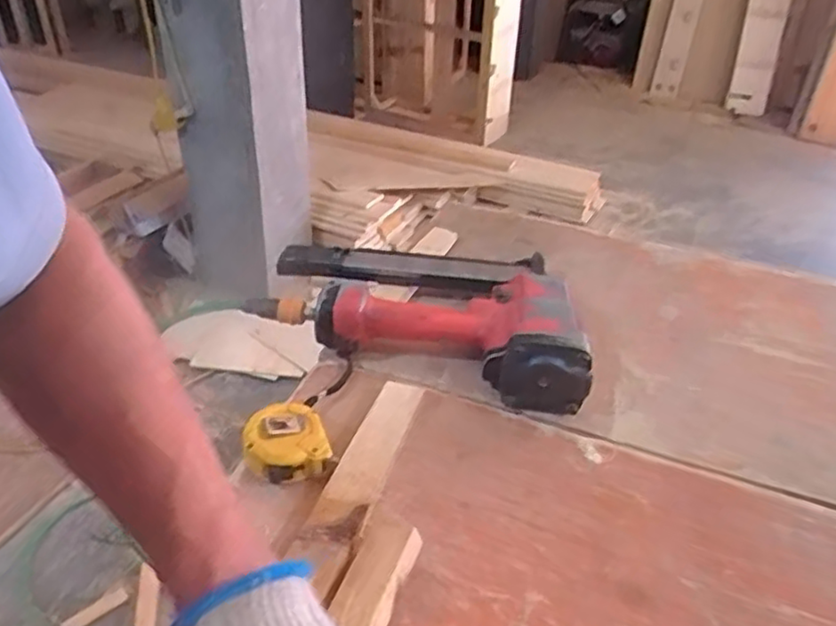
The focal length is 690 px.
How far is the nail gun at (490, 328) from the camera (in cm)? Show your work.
Edges: (277, 265), (593, 361)
Physical size ≈ 33.9 cm
Size in pixels = √((593 − 277)² + (361 − 265)²) = 330 px
Distance = focal length × physical size ÷ size in pixels = 690 × 33.9 ÷ 330 = 70.9 cm
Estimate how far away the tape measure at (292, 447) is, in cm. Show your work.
Edges: (241, 442), (329, 443)
Physical size ≈ 7.0 cm
Size in pixels = √((329 − 241)² + (443 − 442)²) = 88 px
Distance = focal length × physical size ÷ size in pixels = 690 × 7.0 ÷ 88 = 54.9 cm
